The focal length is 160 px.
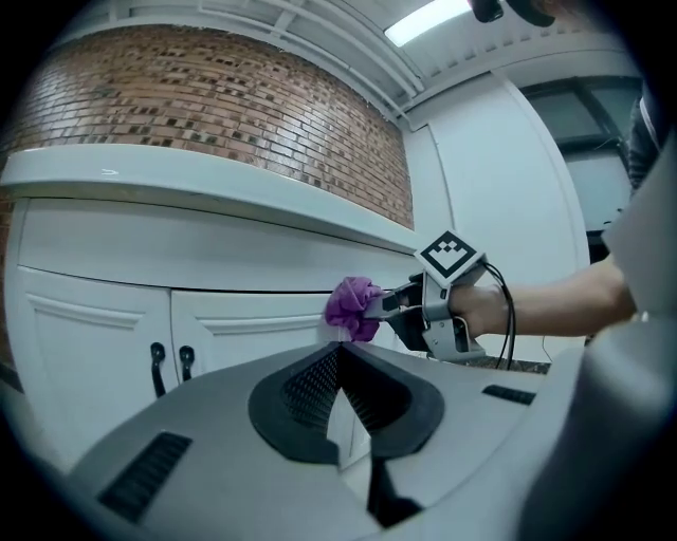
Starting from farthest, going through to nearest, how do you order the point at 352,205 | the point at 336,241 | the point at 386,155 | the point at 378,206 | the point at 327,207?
the point at 386,155
the point at 378,206
the point at 336,241
the point at 352,205
the point at 327,207

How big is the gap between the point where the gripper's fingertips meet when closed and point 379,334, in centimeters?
25.5

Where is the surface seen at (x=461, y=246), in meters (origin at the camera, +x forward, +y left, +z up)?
(0.163, -0.147, 0.023)

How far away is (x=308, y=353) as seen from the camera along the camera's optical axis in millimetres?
88

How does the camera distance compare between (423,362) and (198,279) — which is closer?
(423,362)

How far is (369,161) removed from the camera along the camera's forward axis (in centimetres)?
108.5

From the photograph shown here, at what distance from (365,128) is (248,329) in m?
1.59

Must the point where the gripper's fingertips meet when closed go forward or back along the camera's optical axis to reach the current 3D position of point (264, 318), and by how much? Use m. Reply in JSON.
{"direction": "forward", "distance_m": 0.082}

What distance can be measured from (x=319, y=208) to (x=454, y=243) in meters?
0.18

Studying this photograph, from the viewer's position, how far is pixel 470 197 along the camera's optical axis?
104.1cm

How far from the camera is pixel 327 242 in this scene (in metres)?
0.26

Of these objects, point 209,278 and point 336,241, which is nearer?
point 209,278

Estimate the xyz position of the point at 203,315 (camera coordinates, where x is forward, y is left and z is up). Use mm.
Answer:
(148, 155, -57)

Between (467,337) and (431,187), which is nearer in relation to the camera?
(467,337)

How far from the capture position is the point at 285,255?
0.21 m

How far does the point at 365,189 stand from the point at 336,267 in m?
0.95

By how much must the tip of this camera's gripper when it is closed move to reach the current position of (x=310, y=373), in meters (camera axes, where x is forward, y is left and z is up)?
(-0.038, 0.022, -0.002)

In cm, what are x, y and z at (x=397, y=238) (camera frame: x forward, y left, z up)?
(31.3, -11.9, 5.7)

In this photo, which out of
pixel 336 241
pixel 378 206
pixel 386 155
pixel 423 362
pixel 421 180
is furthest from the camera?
pixel 421 180

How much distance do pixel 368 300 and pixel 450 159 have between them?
171.2 centimetres

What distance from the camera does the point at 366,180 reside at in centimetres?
104.3

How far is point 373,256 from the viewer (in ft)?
1.07

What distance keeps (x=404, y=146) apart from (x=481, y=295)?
81.49 inches

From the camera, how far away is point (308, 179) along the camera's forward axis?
2.495 ft

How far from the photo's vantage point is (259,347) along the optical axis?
187 millimetres

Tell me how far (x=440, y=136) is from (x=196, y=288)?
2079mm

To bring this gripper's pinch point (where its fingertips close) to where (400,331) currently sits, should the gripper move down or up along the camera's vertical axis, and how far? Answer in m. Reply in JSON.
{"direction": "down", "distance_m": 0.042}
